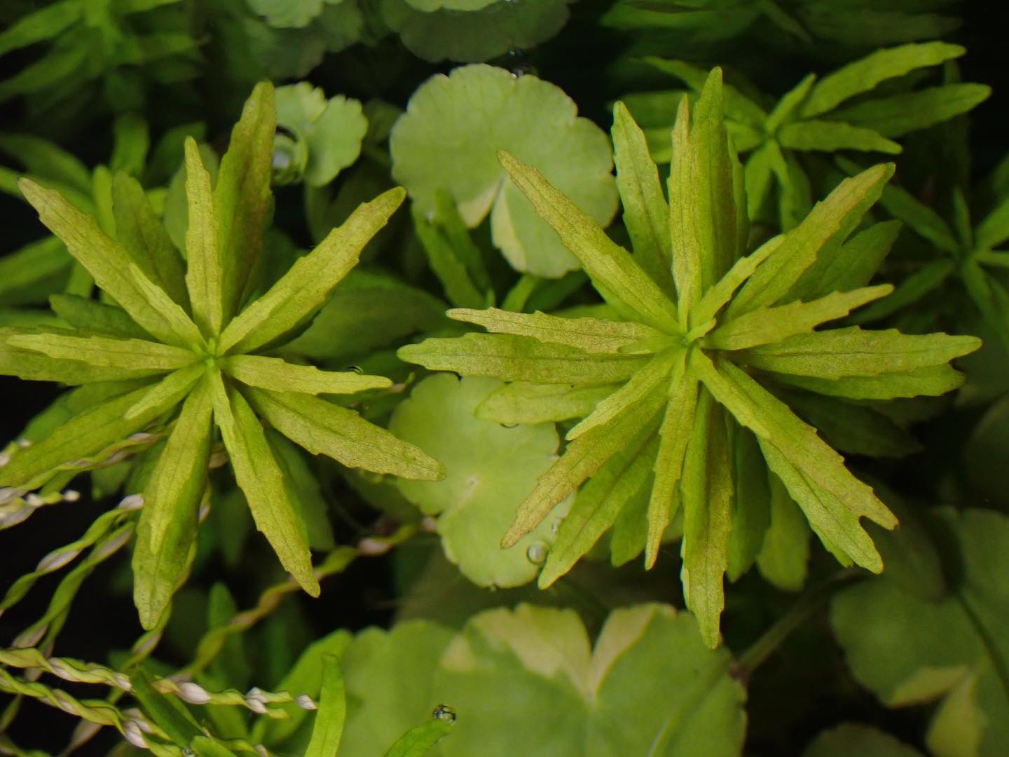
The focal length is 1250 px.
Operator: How far away from the viewer does the light green leaf @ (706,516) sit? No need to be exact. Don't use digits.
Robot: One hundred ten millimetres
Operator: Where along the depth axis is the scalloped round leaf @ (475,172), counting from the camera? No need to be exact. Don't use digits.
Robot: One hundred thirty-two millimetres
Operator: Say the depth of the leaf rosette @ (698,364). No need to be exact. Don't use digits.
Robot: One hundred eight millimetres
Operator: Tell me how far into the scene pixel (5,78) sits, measured from the camera. No need to be exact. Don't use digits.
Robot: One hundred thirty-nine millimetres
Operator: I'm checking: pixel (713,177) further than 50 millimetres from the camera?
Robot: Yes
Operator: From where this photo was taken, how far away is pixel (429,648)? No need to be exact. Don't use digits.
Robot: One hundred thirty-two millimetres
